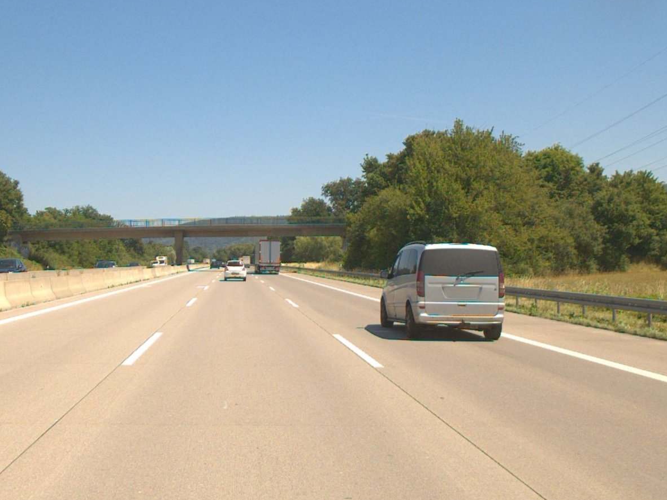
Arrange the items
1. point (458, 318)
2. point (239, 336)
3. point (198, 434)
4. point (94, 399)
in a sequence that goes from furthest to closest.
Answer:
point (239, 336)
point (458, 318)
point (94, 399)
point (198, 434)

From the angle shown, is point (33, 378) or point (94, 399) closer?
point (94, 399)

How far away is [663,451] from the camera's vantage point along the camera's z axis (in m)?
7.77

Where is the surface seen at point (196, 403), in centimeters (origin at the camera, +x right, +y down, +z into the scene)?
(-147, 158, 976)

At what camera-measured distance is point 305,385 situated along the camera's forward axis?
11292 millimetres

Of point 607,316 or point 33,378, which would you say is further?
point 607,316

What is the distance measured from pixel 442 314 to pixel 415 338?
5.07 ft

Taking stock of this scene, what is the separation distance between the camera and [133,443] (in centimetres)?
748

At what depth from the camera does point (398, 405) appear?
988 centimetres

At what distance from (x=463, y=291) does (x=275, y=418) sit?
29.2 feet

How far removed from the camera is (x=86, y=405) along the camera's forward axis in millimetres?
9370

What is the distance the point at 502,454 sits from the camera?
7.48 m

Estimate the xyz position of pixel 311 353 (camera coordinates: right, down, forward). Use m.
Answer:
(-0.37, 1.64, 15.09)

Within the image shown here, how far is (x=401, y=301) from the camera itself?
20.2 metres

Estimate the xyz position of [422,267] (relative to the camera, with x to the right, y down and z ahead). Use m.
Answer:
(1.75, 0.33, 18.18)

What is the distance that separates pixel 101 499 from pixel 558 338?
49.1 ft

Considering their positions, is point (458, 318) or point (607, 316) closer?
point (458, 318)

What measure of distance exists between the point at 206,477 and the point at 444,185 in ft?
224

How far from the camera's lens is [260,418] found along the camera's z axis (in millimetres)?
8799

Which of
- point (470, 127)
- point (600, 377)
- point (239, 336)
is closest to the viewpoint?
point (600, 377)

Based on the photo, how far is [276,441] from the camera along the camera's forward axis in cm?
774

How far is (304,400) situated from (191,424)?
1875mm

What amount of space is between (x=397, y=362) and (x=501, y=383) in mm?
2682
